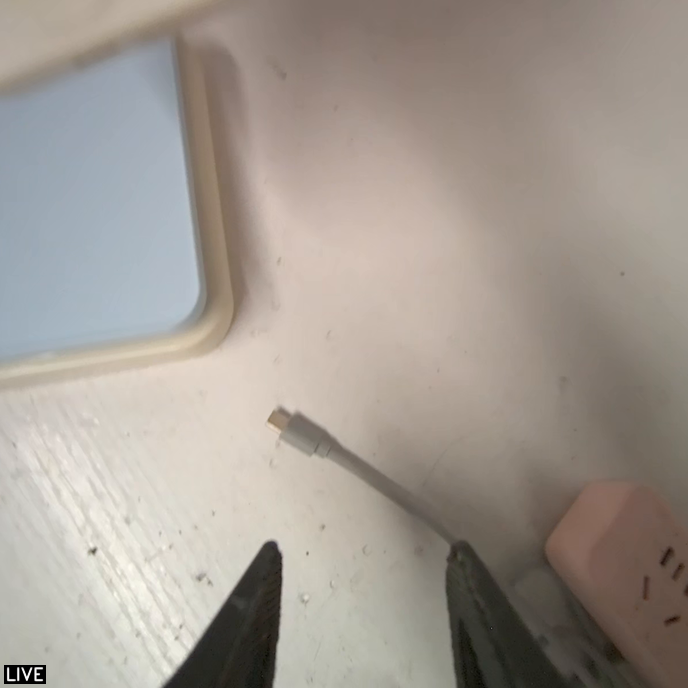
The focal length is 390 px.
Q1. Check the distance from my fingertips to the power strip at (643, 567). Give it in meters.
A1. About 0.12m.

